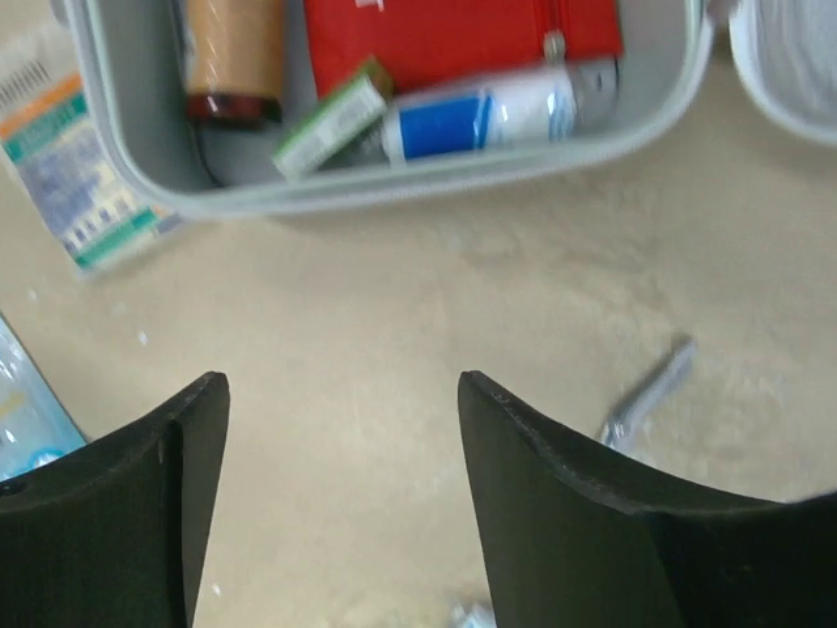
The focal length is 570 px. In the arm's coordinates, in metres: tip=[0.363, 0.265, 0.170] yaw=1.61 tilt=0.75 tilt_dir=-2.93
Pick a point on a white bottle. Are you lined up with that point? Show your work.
White bottle: pixel (529, 105)
Spot straight below the gripper: (393, 306)
Offset right in the image ≈ 0.060 m
Offset up in the image ≈ 0.091 m
Image right, in the arm's axes = (cos(yaw), sin(yaw)) = (cos(1.61), sin(1.61)) = (-0.039, 0.999)
Image up, in the arm's axes = (-sin(yaw), cos(yaw)) = (-0.999, -0.039)
Move = offset right · image right + offset up · image up = 0.060 · (-0.039, 0.999) + 0.091 · (-0.999, -0.039) = (-0.093, 0.056) m
Goal = tip + move = (0.363, 0.265) + (-0.093, 0.056) = (0.270, 0.321) m
Distance to move = √((-0.093)² + 0.056²) = 0.109 m
Lined up (within 0.02 m)? 0.109 ≥ 0.02, so no
